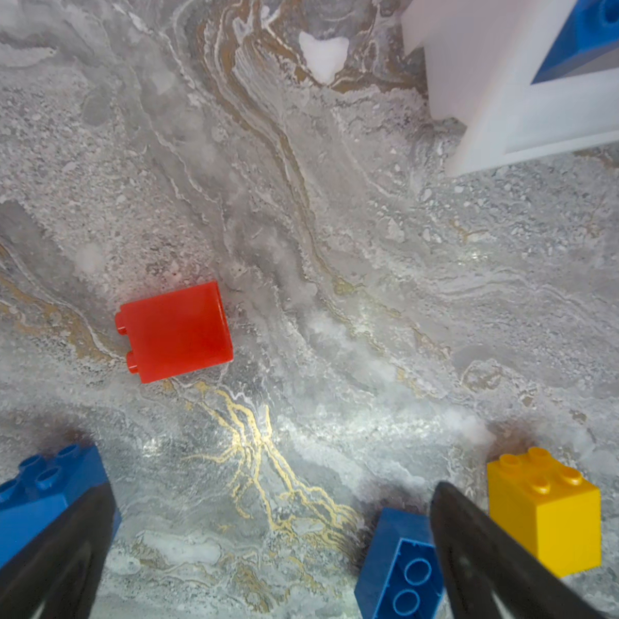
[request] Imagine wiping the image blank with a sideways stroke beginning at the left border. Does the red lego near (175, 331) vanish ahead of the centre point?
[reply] yes
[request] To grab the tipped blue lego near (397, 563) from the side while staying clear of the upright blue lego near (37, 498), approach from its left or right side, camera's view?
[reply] right
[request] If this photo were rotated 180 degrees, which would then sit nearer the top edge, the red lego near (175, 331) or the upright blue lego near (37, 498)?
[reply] the upright blue lego
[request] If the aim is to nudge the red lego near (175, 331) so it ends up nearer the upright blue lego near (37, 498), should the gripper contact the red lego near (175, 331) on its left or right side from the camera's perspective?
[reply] right
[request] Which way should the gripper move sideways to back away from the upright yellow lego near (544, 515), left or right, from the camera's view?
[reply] left
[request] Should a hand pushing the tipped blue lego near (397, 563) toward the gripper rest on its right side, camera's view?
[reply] yes
